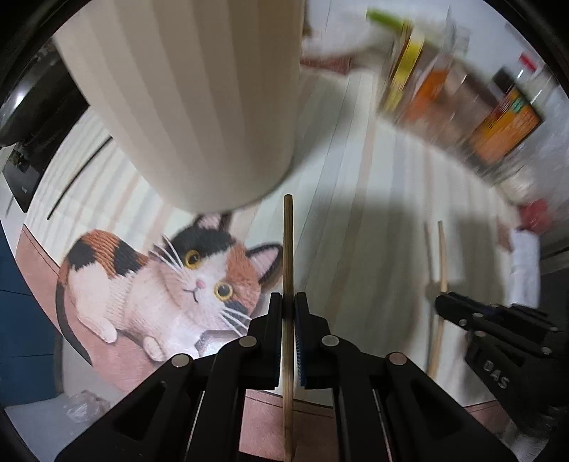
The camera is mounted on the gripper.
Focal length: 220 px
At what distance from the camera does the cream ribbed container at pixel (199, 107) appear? 8.2 cm
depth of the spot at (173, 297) 17.2 cm
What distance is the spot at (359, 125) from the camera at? 23.0 cm
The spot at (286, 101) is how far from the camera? 12.3 cm
